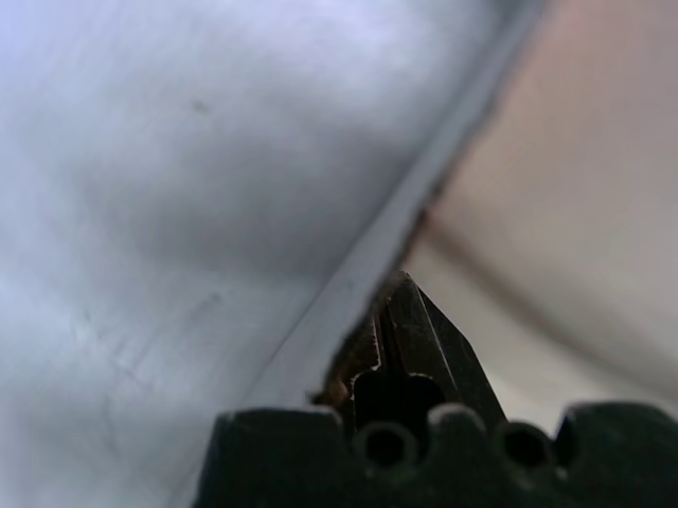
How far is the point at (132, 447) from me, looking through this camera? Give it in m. The distance from the camera to the point at (132, 447) is 0.127 m.
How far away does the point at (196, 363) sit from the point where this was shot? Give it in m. The image puts the point at (196, 363) at a depth of 0.120 m.
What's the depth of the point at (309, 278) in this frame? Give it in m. In camera coordinates, the point at (309, 278) has a depth of 0.111 m.
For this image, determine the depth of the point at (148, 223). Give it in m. Looking through the camera, the point at (148, 223) is about 0.114 m away.
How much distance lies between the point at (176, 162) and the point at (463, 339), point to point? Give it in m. The straight-line distance between the point at (176, 162) and the point at (463, 339) is 0.083 m.
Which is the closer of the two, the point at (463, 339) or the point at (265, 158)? Between the point at (463, 339) and the point at (265, 158), the one closer to the camera is the point at (463, 339).
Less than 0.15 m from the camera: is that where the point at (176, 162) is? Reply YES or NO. YES
